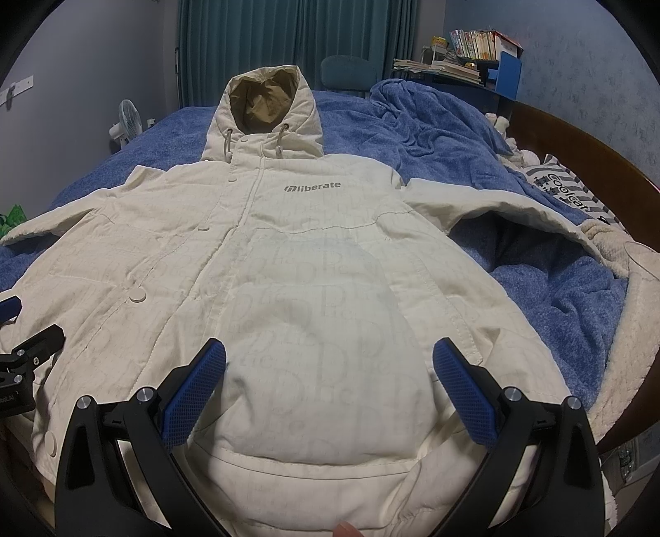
### Compute the depth of the surface at (168,134) in camera coordinates. [cm]
Approximately 72.9 cm.

### How far does the camera sit from the surface at (142,337), in cm?
Approximately 12.8 cm.

### How distant is the surface at (151,412) from the surface at (208,103), in cm?
Approximately 280.8 cm.

### Does the surface at (328,417) fall at a range of less than 7 cm from the camera? Write 1 for yes and 0 for no.
0

### How far away from the viewer does the surface at (374,257) sit, in cm?
Approximately 19.8 cm.

### Is the distance from the camera to the surface at (313,148) greater than the distance to the surface at (208,103)? Write 1 for yes and 0 for no.
0

### What's the depth to the surface at (151,412), in cm?
Approximately 5.7 cm.

